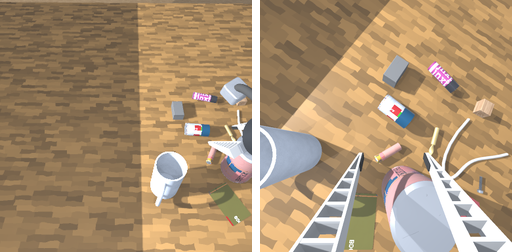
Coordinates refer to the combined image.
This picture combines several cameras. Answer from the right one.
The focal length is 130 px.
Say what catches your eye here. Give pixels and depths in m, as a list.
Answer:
- can (415, 212): 0.123 m
- card (362, 222): 0.214 m
- mug (285, 154): 0.129 m
- block (395, 71): 0.237 m
- battery (388, 153): 0.223 m

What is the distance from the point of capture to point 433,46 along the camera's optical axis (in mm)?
284

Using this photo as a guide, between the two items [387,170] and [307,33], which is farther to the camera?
[307,33]

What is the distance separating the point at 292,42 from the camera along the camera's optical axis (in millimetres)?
248

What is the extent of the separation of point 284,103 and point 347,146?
0.137m

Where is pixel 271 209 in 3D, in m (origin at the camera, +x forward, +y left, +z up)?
(0.202, 0.183, -0.133)

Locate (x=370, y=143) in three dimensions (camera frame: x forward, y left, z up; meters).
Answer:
(0.236, 0.029, -0.033)

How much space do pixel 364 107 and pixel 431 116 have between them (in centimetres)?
13.5

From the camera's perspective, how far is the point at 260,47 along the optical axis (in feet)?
0.784

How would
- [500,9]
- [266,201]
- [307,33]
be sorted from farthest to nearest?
[500,9] > [307,33] > [266,201]

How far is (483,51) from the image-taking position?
29.8 centimetres

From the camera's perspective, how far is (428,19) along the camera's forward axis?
0.964 feet

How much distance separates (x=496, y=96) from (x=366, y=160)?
1.031 feet

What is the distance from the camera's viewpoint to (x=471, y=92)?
278 mm

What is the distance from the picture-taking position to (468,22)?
30.6cm

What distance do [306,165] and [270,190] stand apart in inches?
3.68

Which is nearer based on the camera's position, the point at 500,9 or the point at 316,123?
the point at 316,123

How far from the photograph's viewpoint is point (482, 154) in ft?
0.848
